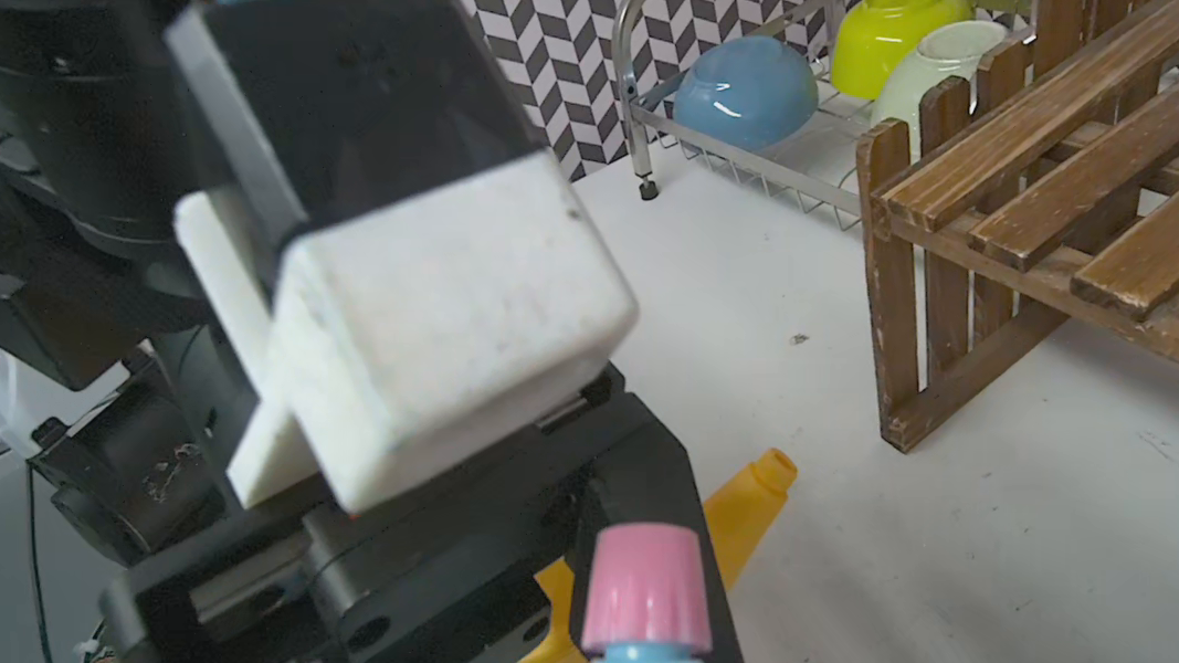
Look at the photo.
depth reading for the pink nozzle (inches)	4
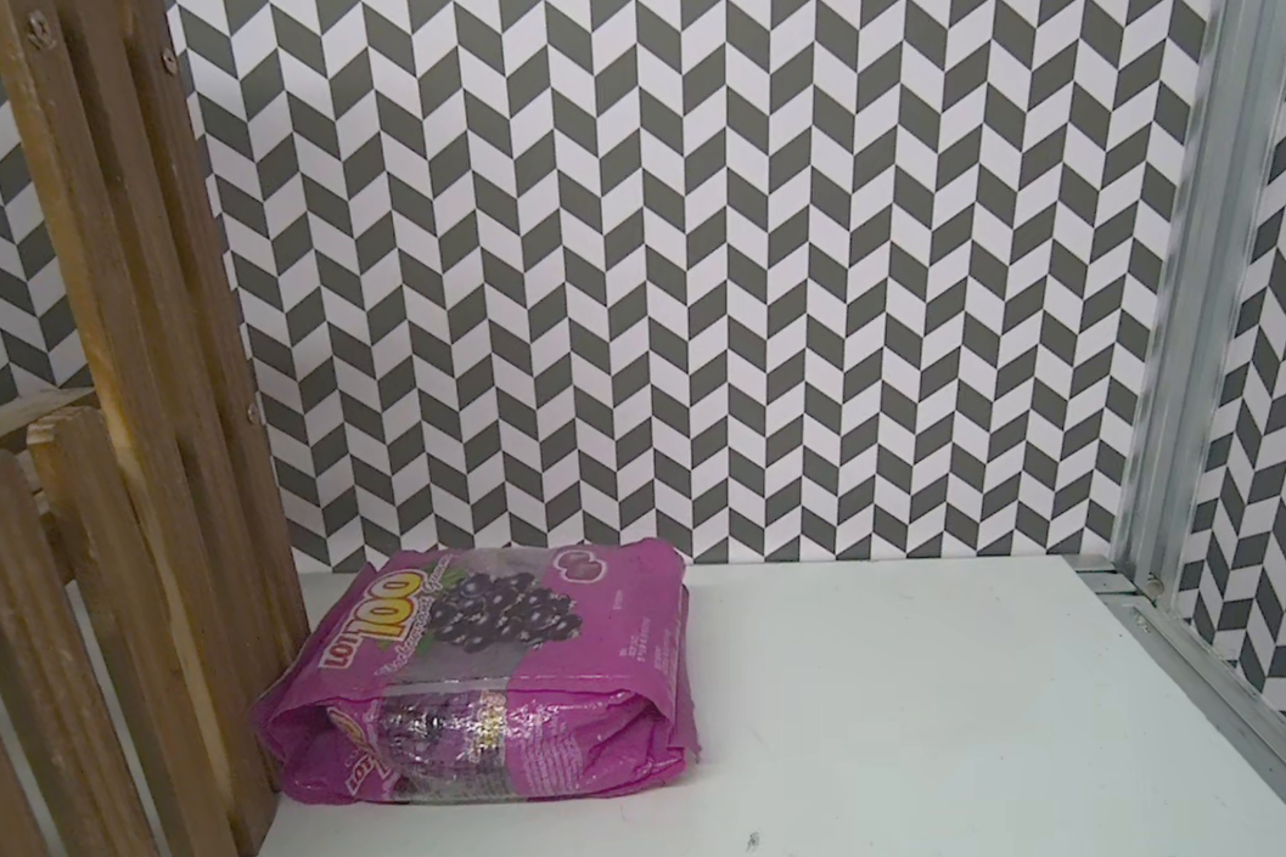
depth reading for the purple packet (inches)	13
